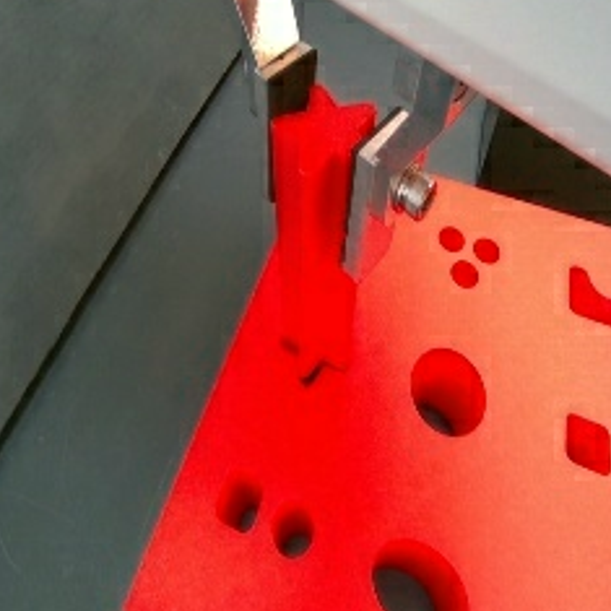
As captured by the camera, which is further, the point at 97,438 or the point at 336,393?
the point at 97,438

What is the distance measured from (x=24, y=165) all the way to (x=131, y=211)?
0.073 meters

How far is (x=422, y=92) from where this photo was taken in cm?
10.2

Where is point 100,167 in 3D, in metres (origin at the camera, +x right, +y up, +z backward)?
(-0.153, 0.077, -0.297)

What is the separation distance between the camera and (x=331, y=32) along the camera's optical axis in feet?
1.409

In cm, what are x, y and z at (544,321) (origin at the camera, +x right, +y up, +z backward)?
(12.3, -0.6, -21.1)

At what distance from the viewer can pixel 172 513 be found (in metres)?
0.175

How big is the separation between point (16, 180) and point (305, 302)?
0.732 ft

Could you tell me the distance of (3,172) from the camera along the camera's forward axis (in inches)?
9.92

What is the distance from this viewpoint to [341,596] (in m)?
0.159

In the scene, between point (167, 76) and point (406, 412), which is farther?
point (167, 76)

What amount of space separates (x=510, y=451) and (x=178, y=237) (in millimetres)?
243

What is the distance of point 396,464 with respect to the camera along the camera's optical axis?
181 mm

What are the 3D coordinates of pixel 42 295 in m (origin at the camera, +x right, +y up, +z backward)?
(-0.172, 0.005, -0.260)

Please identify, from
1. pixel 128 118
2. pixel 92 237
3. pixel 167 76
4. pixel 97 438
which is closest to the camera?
pixel 97 438

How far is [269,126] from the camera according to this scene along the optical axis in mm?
130

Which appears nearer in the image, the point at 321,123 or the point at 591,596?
the point at 321,123

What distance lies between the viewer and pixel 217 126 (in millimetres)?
365

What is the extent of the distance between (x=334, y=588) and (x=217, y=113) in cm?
31.9

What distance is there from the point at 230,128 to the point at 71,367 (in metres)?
0.201

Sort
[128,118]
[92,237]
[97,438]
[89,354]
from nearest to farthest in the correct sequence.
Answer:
[97,438]
[89,354]
[92,237]
[128,118]

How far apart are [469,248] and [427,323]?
4.8 centimetres

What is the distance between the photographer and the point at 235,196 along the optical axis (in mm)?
326
